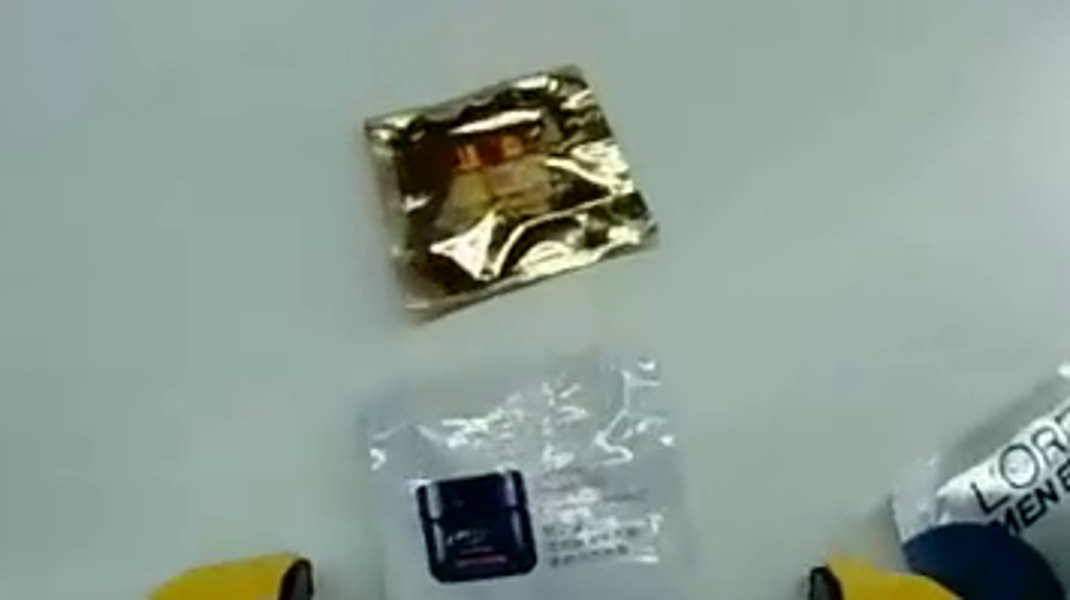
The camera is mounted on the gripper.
A gripper closing on the gold sachet needs an opening of about 60 mm.
From the look of it, the gold sachet is 160 mm from the camera.
